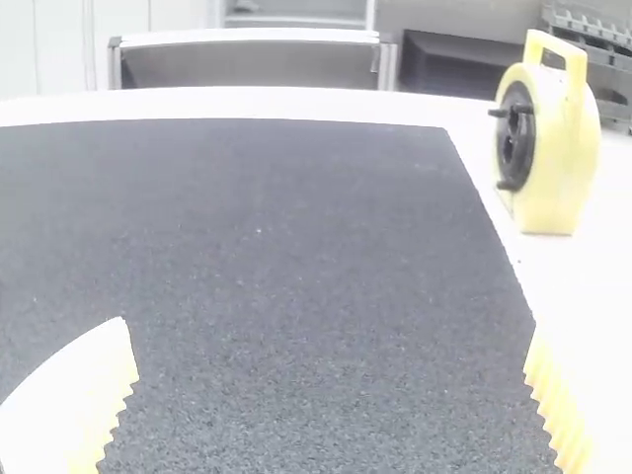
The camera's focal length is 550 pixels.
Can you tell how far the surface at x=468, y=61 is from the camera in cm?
292.9 cm
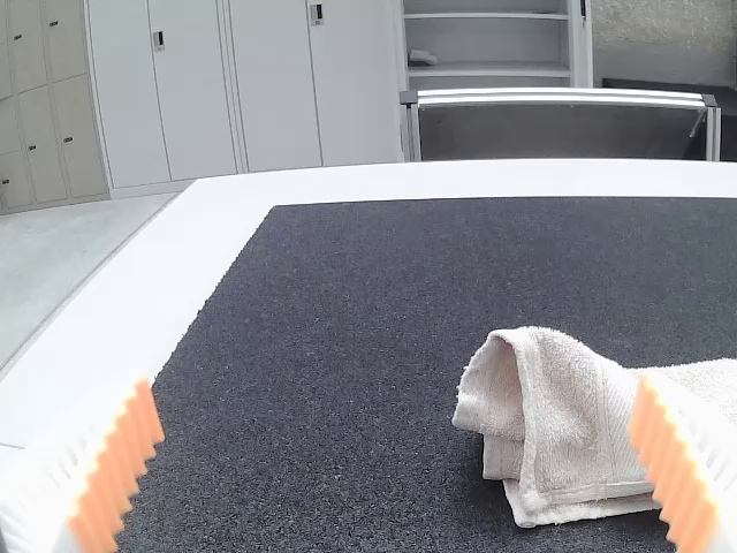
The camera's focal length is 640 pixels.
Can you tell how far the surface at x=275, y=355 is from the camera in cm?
53.5 cm
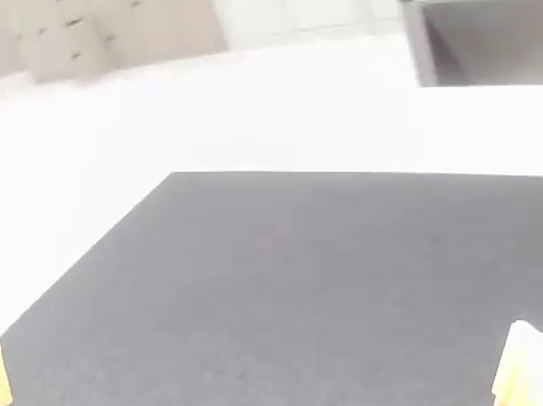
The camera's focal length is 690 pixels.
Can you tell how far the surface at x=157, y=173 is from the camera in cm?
99.6 cm
